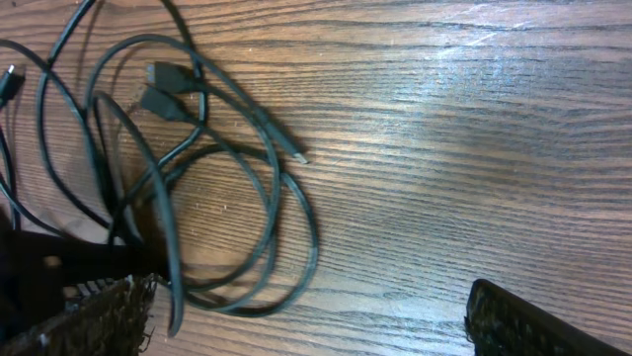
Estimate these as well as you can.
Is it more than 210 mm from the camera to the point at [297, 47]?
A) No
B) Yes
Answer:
A)
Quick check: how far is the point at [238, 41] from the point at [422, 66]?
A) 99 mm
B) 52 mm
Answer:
A)
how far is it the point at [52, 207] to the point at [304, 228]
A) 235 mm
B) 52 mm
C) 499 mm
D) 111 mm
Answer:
A)
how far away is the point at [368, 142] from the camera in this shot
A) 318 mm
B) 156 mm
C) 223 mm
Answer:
B)
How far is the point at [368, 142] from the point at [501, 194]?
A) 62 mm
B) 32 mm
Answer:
A)
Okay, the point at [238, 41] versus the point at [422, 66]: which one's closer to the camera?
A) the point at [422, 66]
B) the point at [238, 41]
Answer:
A)
